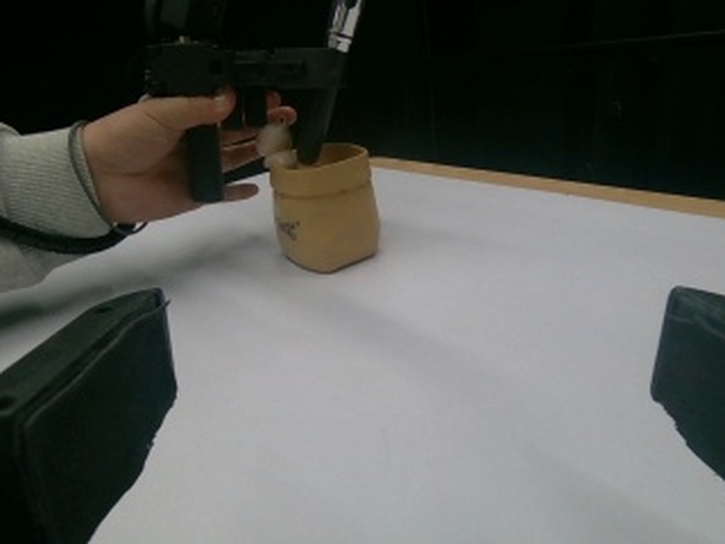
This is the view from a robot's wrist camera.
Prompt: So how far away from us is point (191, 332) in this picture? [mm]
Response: Approximately 301 mm

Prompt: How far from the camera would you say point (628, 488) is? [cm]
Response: Approximately 16.6 cm

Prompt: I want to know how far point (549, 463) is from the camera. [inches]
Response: Approximately 7.1 in

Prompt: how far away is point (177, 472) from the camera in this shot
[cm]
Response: Approximately 19.8 cm

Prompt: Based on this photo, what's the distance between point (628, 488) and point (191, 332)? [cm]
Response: Approximately 24.0 cm

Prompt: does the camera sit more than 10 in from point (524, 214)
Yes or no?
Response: Yes

